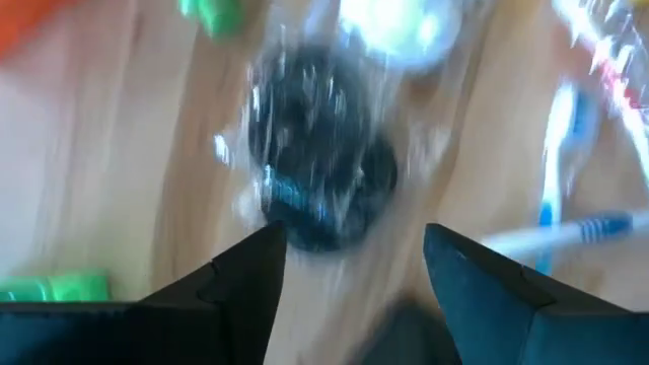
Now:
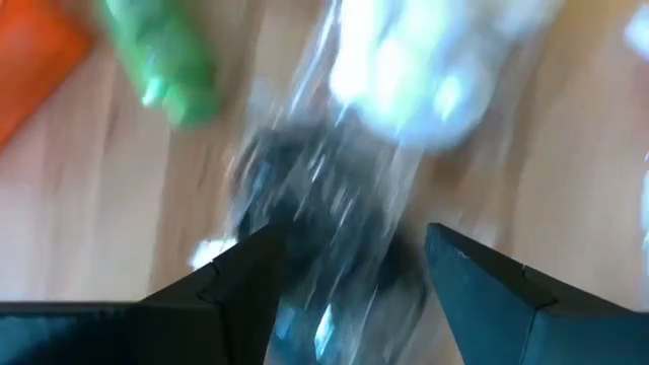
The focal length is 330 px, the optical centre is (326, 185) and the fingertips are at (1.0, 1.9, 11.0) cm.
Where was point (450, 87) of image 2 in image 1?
[430, 24]
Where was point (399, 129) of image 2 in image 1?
[388, 54]
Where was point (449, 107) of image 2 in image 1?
[428, 42]
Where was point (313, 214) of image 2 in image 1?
[315, 115]
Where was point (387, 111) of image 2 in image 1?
[381, 39]
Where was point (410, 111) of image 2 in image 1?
[398, 40]
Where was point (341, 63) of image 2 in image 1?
out of view
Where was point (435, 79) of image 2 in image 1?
[419, 16]
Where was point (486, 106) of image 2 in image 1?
[452, 44]
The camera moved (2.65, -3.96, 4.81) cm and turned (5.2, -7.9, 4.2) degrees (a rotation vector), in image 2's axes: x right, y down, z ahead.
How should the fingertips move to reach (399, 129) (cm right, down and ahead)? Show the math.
Same point in image 1: (388, 54)
Lens distortion: small
With the camera's turn undone = (388, 54) rotated by (-5.2, 7.9, -4.2) degrees = (425, 78)
Shift in y = 78 - 129 = -51 px
Pixels from centre = 78 - 185 = -107 px
Depth = (focal length · move down - pixels from centre · move ahead) / shift = (330 · (-3.96) - (-107) · 4.81) / (-51) = (-1306.8 - (-514.67)) / (-51) = -792.13 / (-51) = 15.5 cm
Right of the camera = (x - centre x) · depth / focal length = (399 - 326) · 15.5 / 330 = 3.4 cm
Down from the camera = (y - centre y) · depth / focal length = (129 - 185) · 15.5 / 330 = -2.6 cm
From the fingertips = (right, down, depth) - fingertips = (3.4, -2.6, 15.5) - (1.0, 1.9, 11.0) = (2.4, -4.5, 4.5) cm
Would closing now pinch that exact spot? no
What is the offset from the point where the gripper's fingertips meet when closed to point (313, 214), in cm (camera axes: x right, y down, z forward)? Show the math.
Same point in image 1: (315, 115)
Lens distortion: small
With the camera's turn undone = (315, 115) rotated by (-5.2, 7.9, -4.2) degrees = (356, 145)
Shift in y = 145 - 214 = -69 px
Pixels from centre = 145 - 185 = -40 px
Depth = (focal length · move down - pixels from centre · move ahead) / shift = (330 · (-3.96) - (-40) · 4.81) / (-69) = (-1306.8 - (-192.4)) / (-69) = -1114.4 / (-69) = 16.2 cm
Right of the camera = (x - centre x) · depth / focal length = (313 - 326) · 16.2 / 330 = -0.6 cm
Down from the camera = (y - centre y) · depth / focal length = (214 - 185) · 16.2 / 330 = 1.4 cm
From the fingertips = (right, down, depth) - fingertips = (-0.6, 1.4, 16.2) - (1.0, 1.9, 11.0) = (-1.6, -0.5, 5.2) cm
Would closing now pinch that exact spot? no
